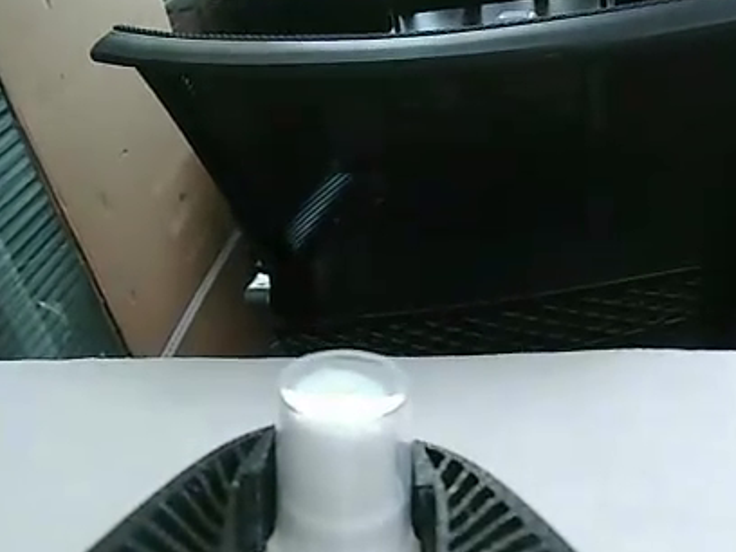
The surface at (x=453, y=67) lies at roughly 43.4 cm from the camera.
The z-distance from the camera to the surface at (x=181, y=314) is 145.1 cm.
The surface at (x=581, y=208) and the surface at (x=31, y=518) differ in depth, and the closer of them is the surface at (x=31, y=518).
